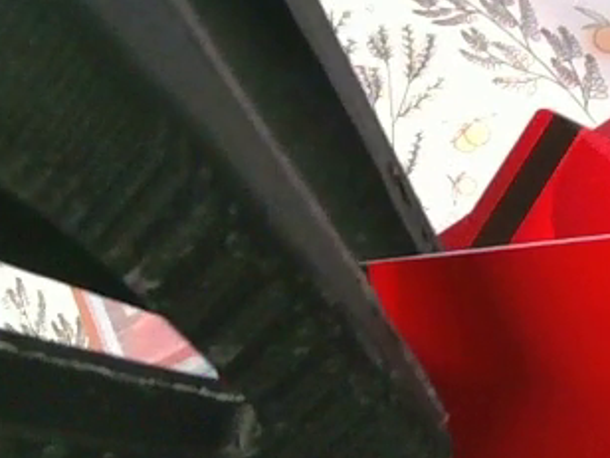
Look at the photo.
[request] If I'm looking through this camera, how far away is point <64, 10>? Roughly is fine.
[reply] Roughly 4cm
[request] If I'm looking through this camera, how far away is point <543, 355>? Roughly is fine.
[reply] Roughly 8cm
[request] If I'm looking through this camera, how far away is point <498, 238>? Roughly is fine.
[reply] Roughly 28cm
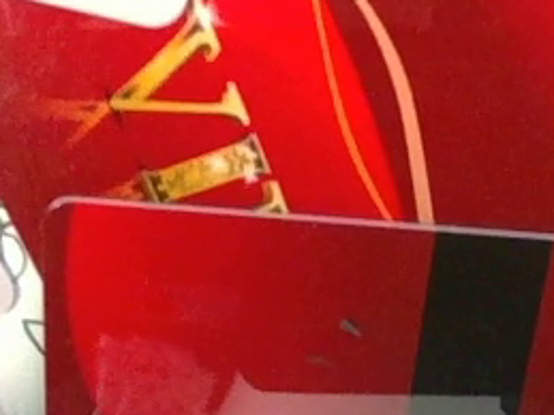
[request] If I'm looking through this camera, how far away is point <41, 347>? Roughly is fine.
[reply] Roughly 9cm
[request] If I'm looking through this camera, how far away is point <262, 50>? Roughly is fine.
[reply] Roughly 8cm
[request] If I'm looking through this camera, how far away is point <418, 93>? Roughly is fine.
[reply] Roughly 8cm
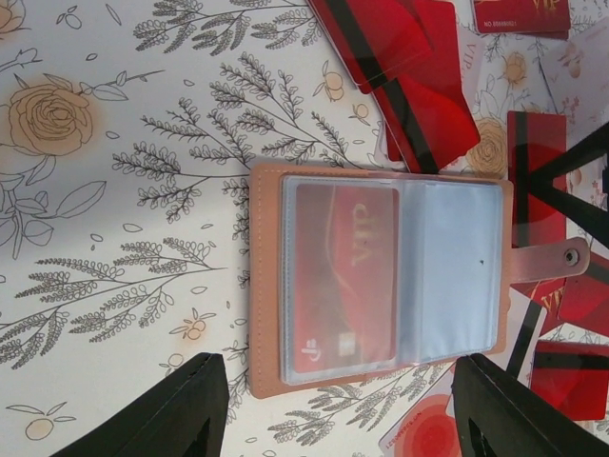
[request] If I'm looking through this camera, how far away is point <206, 356>? Roughly is fine.
[reply] Roughly 9cm
[request] If I'm looking through this camera, how far away is point <246, 115>? Roughly is fine.
[reply] Roughly 19cm
[request] If I'm looking through this camera, how far away is point <512, 212>? Roughly is fine.
[reply] Roughly 25cm
